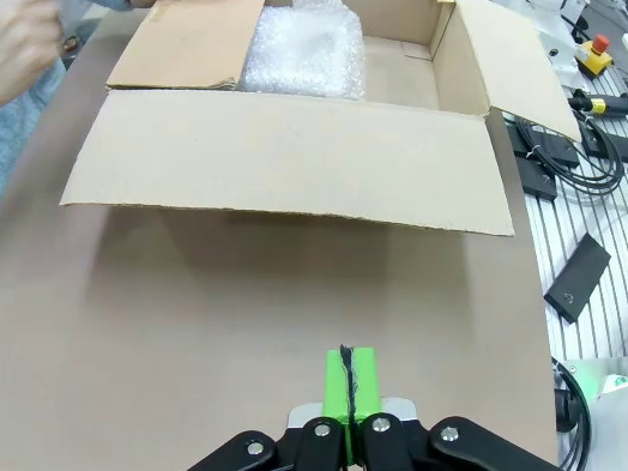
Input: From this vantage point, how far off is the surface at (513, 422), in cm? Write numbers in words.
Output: thirty-three centimetres
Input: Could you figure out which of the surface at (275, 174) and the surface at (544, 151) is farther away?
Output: the surface at (544, 151)
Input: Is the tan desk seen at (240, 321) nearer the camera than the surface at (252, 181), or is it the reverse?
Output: the surface at (252, 181)
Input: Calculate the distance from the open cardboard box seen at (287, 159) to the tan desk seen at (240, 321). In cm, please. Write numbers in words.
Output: fourteen centimetres
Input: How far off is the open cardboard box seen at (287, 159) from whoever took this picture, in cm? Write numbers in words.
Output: thirty-two centimetres
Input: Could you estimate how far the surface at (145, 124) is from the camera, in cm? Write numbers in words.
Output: thirty-three centimetres
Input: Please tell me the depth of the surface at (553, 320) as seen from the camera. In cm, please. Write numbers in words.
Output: fifty-three centimetres
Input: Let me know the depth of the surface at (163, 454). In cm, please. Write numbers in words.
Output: thirty centimetres
